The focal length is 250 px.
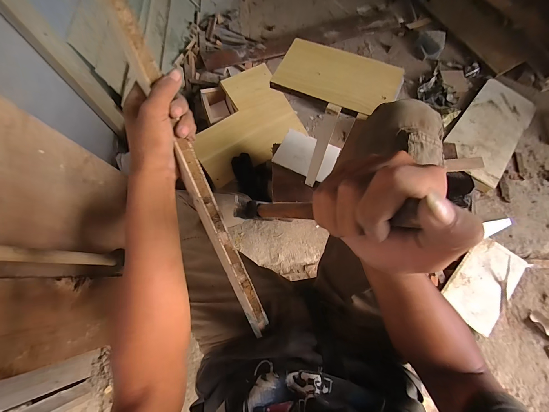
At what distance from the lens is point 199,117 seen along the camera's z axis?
1158mm

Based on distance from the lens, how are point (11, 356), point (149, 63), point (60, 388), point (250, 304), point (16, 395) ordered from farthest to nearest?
point (60, 388) > point (16, 395) > point (11, 356) > point (250, 304) > point (149, 63)

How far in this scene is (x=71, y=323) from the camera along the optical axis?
58.3 cm

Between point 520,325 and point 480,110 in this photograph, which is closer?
point 520,325

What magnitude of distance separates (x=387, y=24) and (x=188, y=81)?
42.42 inches

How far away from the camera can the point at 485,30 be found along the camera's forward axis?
1.29 m

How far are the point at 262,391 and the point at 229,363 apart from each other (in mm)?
76

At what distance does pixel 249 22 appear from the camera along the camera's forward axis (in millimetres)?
1395

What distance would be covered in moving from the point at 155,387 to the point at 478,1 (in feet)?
6.68

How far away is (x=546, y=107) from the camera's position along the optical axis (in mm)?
1165

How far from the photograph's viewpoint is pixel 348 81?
0.53 metres

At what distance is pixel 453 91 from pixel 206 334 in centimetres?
149.4

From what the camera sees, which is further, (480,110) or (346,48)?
(346,48)

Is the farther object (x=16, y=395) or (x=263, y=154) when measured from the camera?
(x=263, y=154)

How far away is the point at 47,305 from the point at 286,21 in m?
1.59

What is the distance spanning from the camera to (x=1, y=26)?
0.58 meters

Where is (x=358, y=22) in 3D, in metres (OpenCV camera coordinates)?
(0.450, -0.978, 1.339)

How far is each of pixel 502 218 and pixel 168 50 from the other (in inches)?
64.30

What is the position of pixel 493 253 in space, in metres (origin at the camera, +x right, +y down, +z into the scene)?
(0.837, 0.182, 0.956)

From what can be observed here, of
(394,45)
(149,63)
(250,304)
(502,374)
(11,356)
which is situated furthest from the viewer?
(394,45)

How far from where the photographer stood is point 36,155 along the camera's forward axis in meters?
0.59

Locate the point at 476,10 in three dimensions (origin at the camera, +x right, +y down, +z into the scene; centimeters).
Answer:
(107.4, -103.8, 133.1)

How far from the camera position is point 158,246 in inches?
11.16
